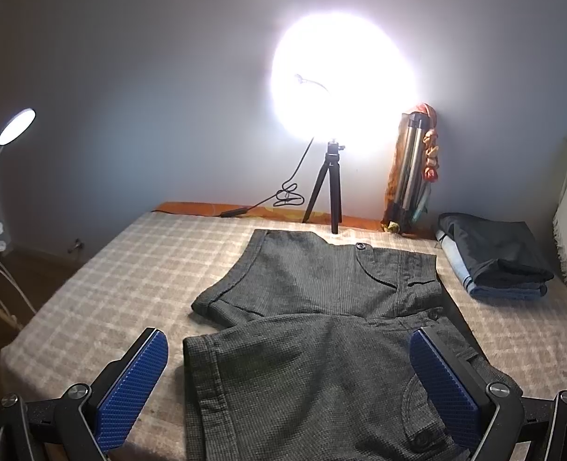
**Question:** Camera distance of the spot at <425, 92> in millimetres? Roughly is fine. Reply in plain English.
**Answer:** The camera is 566 mm from the spot at <425, 92>.

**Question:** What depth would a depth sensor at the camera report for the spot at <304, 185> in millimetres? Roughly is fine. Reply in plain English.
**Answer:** Maybe 690 mm.

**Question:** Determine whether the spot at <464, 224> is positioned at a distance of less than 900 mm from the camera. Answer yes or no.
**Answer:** Yes

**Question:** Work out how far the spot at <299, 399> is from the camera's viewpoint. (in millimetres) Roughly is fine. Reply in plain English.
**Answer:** 266 mm, roughly.

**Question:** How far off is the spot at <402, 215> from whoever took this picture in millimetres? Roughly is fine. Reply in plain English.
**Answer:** Approximately 645 mm.

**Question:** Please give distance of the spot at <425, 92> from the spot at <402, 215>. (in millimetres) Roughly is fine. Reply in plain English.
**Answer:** Just about 309 mm.

